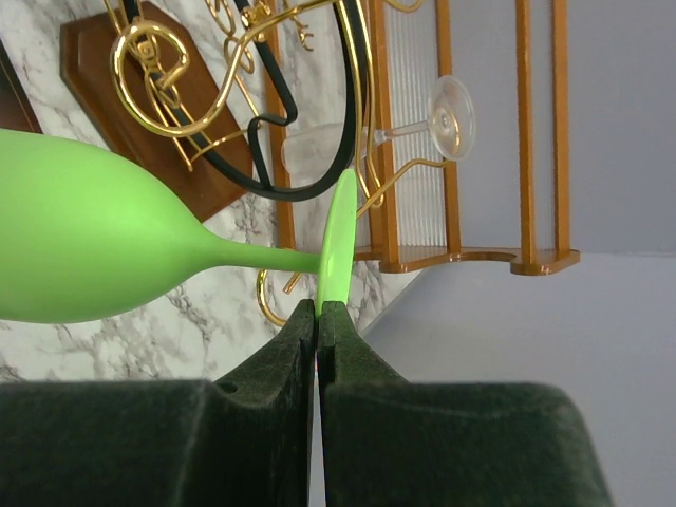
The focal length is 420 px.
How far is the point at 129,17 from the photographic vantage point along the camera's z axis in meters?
0.36

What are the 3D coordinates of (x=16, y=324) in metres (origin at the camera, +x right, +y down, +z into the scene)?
(-0.282, 0.060, 0.358)

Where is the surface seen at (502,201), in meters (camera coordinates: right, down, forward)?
(0.292, -0.098, 0.747)

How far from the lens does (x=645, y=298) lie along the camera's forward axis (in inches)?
22.30

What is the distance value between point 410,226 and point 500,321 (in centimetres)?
23.1

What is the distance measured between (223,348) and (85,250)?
369mm

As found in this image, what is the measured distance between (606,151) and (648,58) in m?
0.13

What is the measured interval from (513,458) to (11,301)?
17.5 centimetres

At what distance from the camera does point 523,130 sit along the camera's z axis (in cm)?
37.1

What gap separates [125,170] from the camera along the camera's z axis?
6.36 inches

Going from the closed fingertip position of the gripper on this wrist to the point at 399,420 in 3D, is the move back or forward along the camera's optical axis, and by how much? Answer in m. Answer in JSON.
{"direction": "back", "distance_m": 0.117}

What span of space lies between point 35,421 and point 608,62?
694 mm

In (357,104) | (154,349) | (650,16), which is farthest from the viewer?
(650,16)

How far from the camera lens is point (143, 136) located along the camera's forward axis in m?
0.41

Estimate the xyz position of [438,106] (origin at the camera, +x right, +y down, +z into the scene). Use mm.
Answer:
(81, -122, 339)

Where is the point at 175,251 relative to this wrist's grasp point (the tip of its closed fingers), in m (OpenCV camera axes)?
(-0.056, -0.020, 0.010)

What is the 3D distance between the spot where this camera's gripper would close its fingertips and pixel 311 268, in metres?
0.02

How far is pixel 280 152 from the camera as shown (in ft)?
1.69

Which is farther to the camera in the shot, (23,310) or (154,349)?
(154,349)

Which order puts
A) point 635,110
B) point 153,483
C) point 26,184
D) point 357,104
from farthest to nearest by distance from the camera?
point 635,110 > point 357,104 > point 26,184 > point 153,483

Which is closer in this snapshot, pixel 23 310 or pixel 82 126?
pixel 23 310

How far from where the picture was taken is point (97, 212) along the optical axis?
5.80 inches

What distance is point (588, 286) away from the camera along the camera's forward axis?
24.91 inches

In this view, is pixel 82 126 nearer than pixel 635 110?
Yes

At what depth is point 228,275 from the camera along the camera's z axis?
0.50m

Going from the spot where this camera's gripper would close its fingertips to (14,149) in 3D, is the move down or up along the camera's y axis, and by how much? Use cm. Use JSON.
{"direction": "up", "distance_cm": 5.7}

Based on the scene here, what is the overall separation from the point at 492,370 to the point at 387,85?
1.291ft
